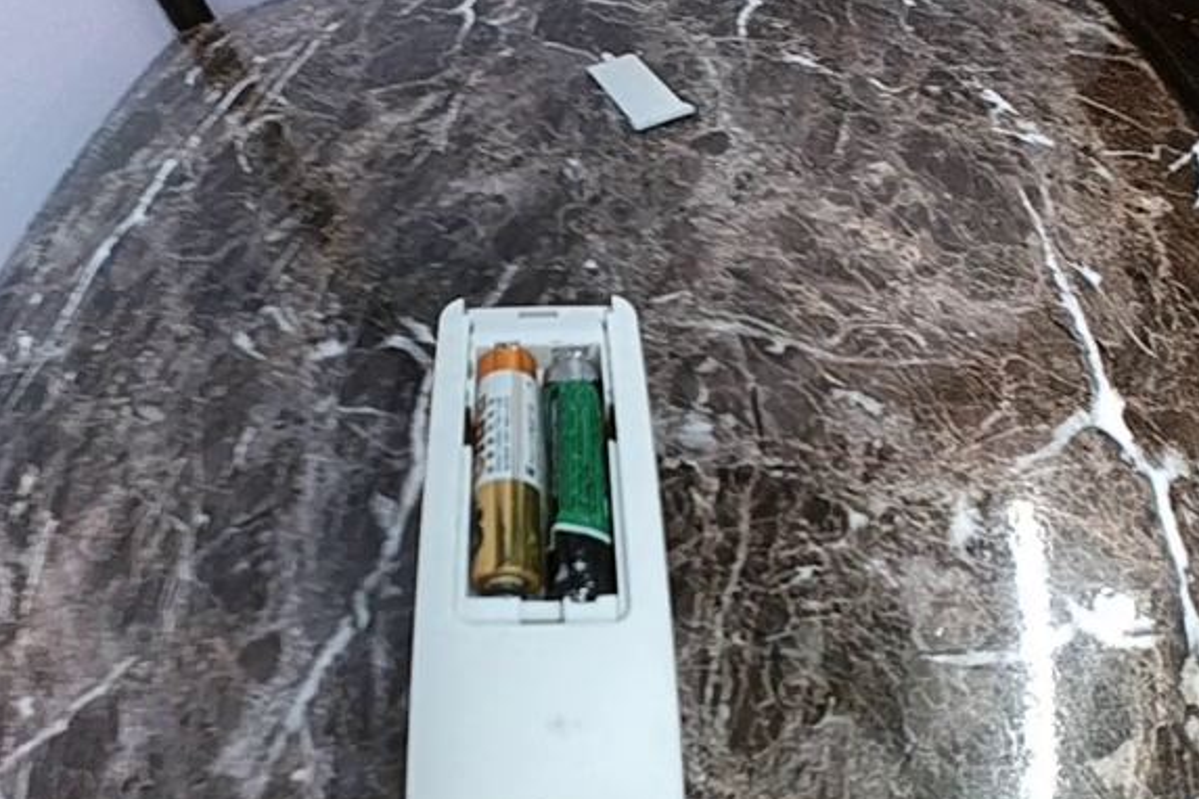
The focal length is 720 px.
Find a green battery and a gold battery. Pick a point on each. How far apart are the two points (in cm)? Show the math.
Green battery: pixel (574, 392), depth ≈ 11.7 cm
Gold battery: pixel (509, 440), depth ≈ 11.2 cm
Difference in the image plane ≈ 1.3 cm
Depth difference = 11.7 − 11.2 = 0.5 cm
Distance = √(difference in the image plane² + depth difference²) = √(1.3² + 0.5²) = 1.4 cm
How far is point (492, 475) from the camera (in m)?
0.109
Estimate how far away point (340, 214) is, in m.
0.296
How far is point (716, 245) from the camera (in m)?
0.234
